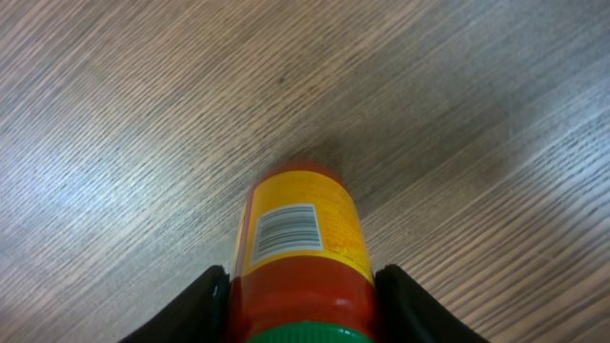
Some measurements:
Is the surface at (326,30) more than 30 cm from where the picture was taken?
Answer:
No.
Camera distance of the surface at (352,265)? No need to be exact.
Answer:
9 cm.
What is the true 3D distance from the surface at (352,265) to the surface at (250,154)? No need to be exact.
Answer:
12 cm.
